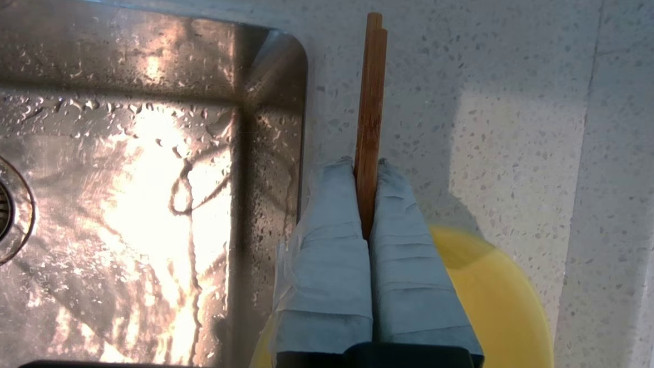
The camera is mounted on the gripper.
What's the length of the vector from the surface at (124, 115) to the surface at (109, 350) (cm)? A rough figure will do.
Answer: 25 centimetres
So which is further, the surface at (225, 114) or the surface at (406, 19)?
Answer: the surface at (225, 114)
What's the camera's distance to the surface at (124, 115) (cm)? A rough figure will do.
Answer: 35 centimetres
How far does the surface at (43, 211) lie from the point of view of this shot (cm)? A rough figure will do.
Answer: 34 centimetres
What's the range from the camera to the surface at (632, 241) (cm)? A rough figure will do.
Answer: 19 centimetres
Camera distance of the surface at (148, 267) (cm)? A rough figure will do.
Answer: 37 centimetres
